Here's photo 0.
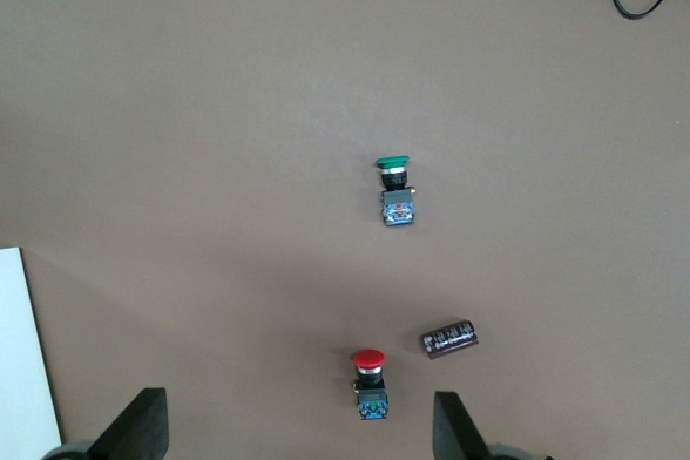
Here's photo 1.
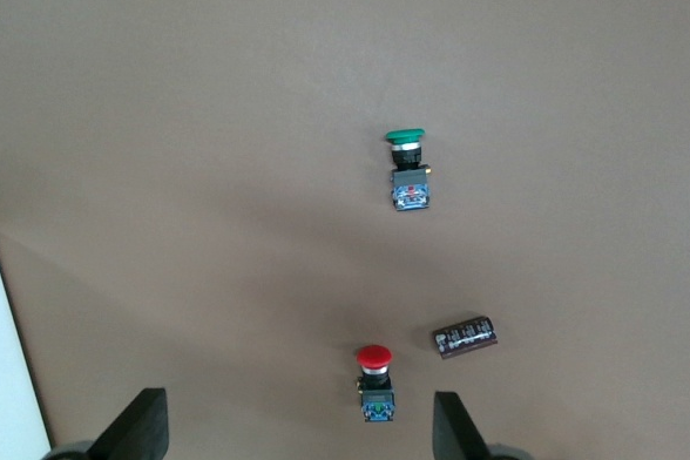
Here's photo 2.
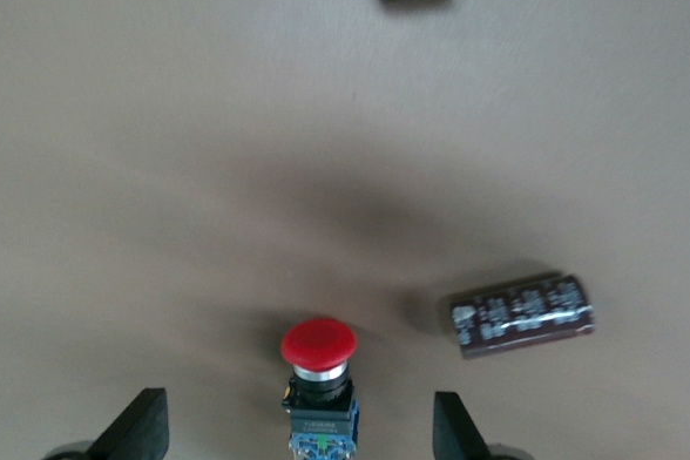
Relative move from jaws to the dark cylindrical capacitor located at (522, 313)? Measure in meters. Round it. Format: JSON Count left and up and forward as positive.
{"left_m": -0.10, "up_m": 0.02, "forward_m": 0.05}
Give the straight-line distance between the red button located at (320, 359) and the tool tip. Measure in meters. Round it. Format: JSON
{"estimate_m": 0.06}
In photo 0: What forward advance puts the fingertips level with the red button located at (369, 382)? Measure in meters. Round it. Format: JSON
{"estimate_m": 0.36}
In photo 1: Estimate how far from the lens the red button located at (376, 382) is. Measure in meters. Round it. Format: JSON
{"estimate_m": 0.49}
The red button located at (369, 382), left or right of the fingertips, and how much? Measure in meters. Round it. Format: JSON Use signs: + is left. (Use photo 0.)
{"left_m": -0.06}
